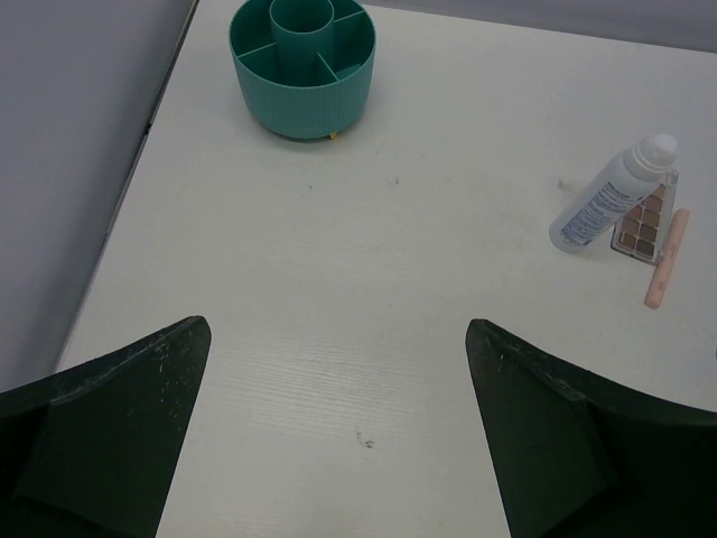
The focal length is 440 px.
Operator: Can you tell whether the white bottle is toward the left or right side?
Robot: right
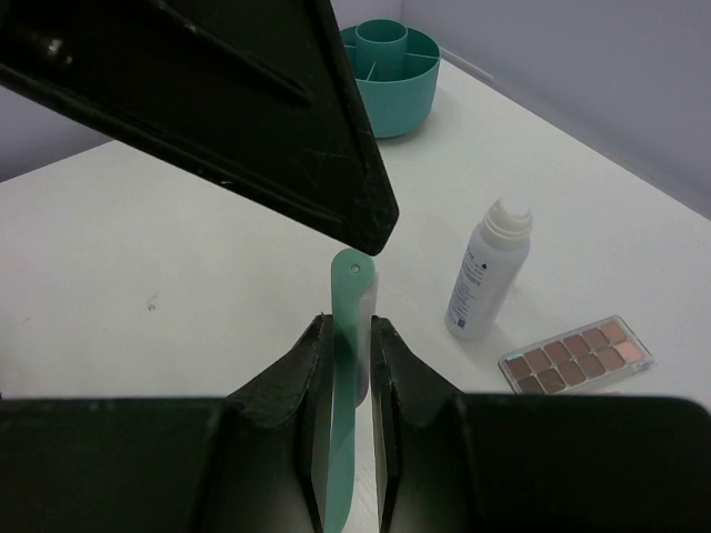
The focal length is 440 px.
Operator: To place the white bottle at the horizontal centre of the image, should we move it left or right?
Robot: left
